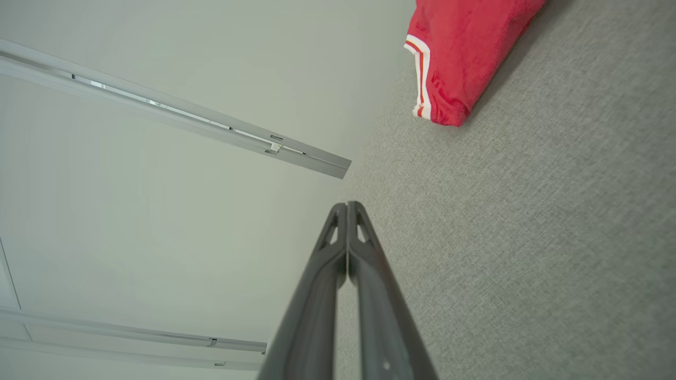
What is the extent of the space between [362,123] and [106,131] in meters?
0.704

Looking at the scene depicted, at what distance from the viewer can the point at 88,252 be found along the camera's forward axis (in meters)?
0.823

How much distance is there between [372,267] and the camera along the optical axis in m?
0.071

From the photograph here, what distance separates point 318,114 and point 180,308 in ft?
3.223

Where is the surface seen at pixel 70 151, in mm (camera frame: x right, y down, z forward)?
(-741, -111, 690)

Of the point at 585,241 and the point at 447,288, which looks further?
the point at 447,288

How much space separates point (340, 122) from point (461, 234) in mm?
622

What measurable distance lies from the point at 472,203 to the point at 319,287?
0.497 ft

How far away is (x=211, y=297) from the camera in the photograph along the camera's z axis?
42.04 inches

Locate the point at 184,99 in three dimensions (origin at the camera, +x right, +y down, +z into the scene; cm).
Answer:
(-40.1, -24.1, 67.2)

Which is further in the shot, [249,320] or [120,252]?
[249,320]

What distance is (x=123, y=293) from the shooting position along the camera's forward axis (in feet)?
3.087

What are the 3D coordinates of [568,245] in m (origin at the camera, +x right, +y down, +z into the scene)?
(0.114, 0.027, 0.125)

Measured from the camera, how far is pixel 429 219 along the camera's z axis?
0.216 m

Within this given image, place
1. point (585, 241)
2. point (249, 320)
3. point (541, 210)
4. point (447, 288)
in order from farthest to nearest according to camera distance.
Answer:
point (249, 320)
point (447, 288)
point (541, 210)
point (585, 241)

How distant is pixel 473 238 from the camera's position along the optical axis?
17.2cm

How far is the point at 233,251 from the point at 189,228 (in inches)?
6.83

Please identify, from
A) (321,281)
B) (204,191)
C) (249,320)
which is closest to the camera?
(321,281)

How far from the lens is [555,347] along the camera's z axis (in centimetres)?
11.8

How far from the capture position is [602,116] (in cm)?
12.4

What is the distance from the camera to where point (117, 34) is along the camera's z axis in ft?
1.895

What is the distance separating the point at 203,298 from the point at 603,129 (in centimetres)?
125.6
